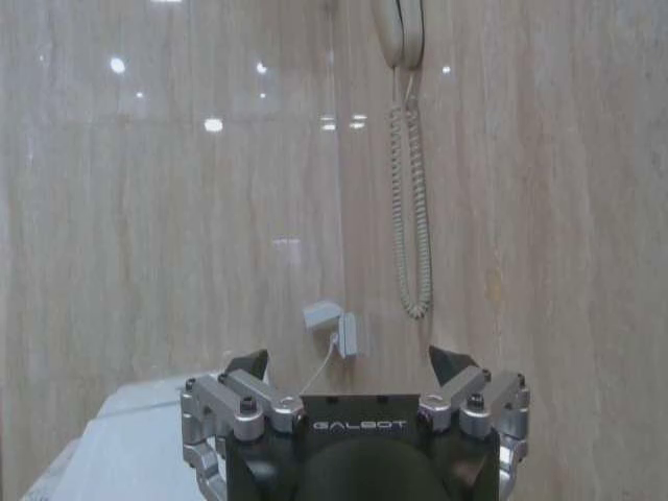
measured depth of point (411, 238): 582 millimeters.
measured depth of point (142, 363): 965 millimeters.
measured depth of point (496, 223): 360 millimeters.
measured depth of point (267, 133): 1089 millimeters.
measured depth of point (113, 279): 980 millimeters.
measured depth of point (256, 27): 1101 millimeters.
